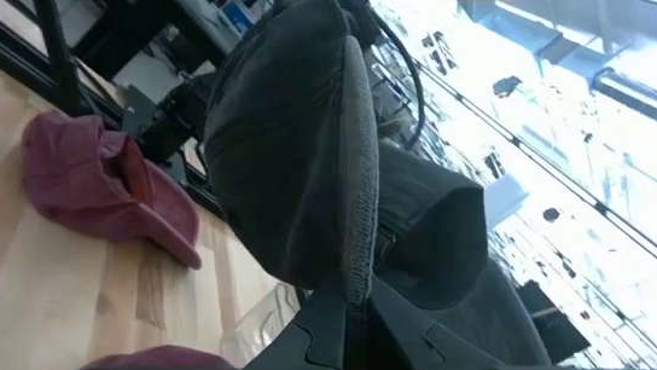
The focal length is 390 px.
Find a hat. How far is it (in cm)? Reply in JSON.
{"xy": [96, 188], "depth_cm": 38.4}
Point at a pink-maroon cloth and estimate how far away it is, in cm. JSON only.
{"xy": [162, 357], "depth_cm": 33.7}
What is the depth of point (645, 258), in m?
3.375
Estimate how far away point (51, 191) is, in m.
0.385
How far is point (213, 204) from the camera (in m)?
0.702
